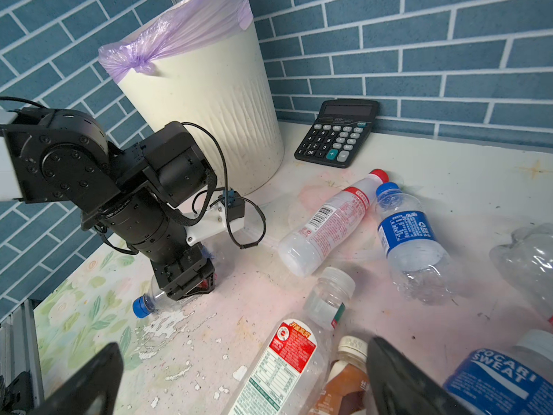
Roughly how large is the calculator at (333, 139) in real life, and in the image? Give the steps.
True span ≈ 15.2 cm
Opposite edges: (320, 163), (356, 99)
Span in the image = √((356 − 320)² + (163 − 99)²) = 73 px
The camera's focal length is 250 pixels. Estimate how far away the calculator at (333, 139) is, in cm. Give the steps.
Distance from the camera = focal length × true span / span in the image = 250 × 15.2 / 73 = 52.1 cm
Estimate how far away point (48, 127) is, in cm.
18.4
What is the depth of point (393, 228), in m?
0.29
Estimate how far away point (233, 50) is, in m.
0.36
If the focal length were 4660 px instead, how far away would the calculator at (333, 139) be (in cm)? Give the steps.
Distance from the camera = focal length × true span / span in the image = 4660 × 15.2 / 73 = 970.3 cm
